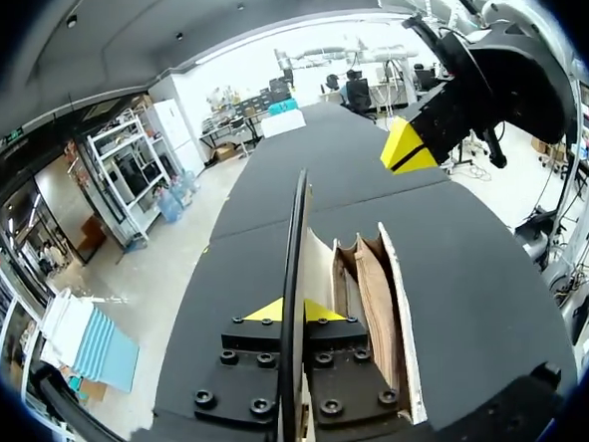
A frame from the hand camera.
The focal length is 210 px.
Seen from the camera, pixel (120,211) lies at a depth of 234 centimeters.
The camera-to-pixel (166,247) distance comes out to 234 centimeters.
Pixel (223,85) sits 459 centimeters from the camera.
